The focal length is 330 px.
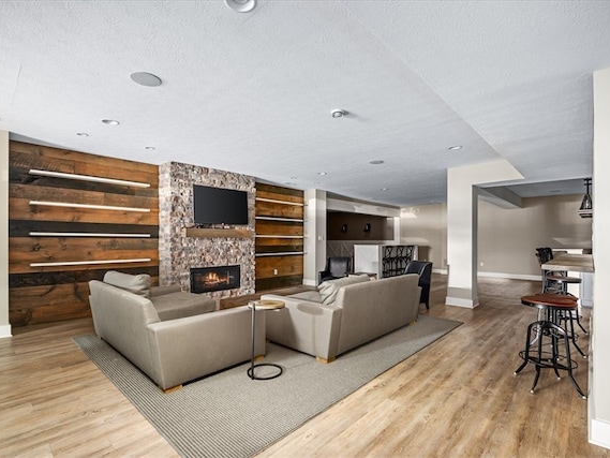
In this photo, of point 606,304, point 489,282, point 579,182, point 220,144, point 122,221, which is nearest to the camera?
point 606,304

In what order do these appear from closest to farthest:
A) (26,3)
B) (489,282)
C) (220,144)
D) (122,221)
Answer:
(26,3), (220,144), (122,221), (489,282)

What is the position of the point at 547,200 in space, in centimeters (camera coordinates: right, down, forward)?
(725, -87, 991)

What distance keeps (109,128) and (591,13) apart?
14.4 feet

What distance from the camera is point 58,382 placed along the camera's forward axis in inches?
111

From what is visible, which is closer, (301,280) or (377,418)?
(377,418)

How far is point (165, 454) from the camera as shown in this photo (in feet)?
6.24

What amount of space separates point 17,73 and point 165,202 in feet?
10.6

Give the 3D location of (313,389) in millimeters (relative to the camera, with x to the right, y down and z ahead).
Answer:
(69, 1338, 2705)

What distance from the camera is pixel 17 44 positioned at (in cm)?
216

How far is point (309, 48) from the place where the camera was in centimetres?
224

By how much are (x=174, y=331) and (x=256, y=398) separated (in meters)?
0.84

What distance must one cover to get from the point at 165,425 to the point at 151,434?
11cm

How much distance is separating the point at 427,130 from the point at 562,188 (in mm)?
6812

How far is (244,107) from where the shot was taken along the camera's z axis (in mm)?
3276

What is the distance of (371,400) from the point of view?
257 cm

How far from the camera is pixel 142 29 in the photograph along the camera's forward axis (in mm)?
2017

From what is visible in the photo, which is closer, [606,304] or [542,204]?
[606,304]

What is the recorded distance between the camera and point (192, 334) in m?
2.69

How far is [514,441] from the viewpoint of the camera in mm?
2087

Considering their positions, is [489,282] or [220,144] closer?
[220,144]

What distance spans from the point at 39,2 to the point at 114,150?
11.1ft

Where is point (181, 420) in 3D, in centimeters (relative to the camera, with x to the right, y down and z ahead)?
(-86, 133, 223)
